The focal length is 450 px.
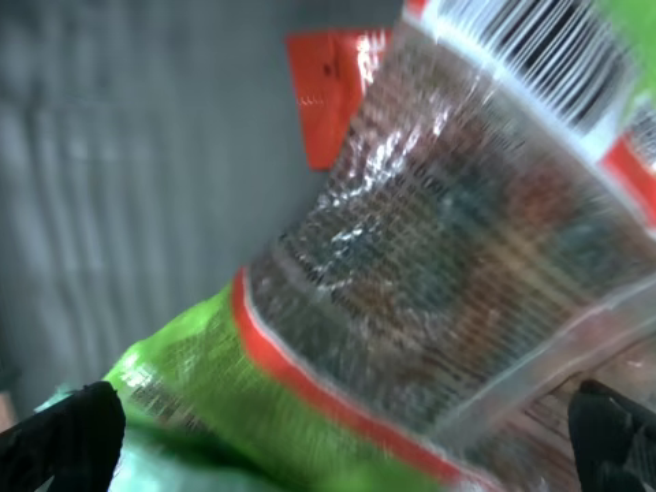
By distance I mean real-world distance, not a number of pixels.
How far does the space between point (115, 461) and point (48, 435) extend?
0.024m

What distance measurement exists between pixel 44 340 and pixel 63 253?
3.6cm

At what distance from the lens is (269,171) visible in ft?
0.425

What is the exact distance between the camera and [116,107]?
13.6 cm

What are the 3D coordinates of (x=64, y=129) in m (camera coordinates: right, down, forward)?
(-0.083, -0.037, 0.143)

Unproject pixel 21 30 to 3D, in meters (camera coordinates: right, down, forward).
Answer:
(-0.092, -0.064, 0.136)

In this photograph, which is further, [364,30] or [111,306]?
[111,306]

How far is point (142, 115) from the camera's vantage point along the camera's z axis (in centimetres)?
13.5

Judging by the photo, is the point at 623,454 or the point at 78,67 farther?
the point at 78,67

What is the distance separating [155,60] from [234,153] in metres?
0.034

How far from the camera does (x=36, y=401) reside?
0.171 meters

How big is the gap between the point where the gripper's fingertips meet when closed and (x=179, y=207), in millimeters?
82

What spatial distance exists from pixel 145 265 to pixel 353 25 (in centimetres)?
10.0

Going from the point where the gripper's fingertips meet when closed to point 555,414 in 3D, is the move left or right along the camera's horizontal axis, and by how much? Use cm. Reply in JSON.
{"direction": "right", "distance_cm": 5.0}

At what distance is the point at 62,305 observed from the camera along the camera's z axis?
0.539ft

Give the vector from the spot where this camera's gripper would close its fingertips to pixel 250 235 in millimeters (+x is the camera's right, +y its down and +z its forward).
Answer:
(-27, -37, 42)

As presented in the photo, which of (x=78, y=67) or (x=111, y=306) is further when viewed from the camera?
(x=111, y=306)

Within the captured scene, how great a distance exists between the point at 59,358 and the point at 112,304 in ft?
0.117

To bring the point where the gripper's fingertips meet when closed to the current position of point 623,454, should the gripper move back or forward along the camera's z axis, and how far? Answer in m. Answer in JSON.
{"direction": "back", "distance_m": 0.021}

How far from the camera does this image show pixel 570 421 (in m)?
0.092

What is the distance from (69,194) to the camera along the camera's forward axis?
0.492 ft

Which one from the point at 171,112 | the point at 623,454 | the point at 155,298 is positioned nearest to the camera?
the point at 623,454

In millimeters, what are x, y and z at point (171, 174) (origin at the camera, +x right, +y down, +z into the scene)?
(-48, -22, 138)

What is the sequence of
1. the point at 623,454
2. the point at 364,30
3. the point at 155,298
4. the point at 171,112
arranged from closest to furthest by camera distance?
the point at 623,454 < the point at 364,30 < the point at 171,112 < the point at 155,298

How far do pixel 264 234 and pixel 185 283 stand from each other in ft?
0.113

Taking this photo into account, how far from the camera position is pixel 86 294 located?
0.161 metres

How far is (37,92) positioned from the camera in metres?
0.142
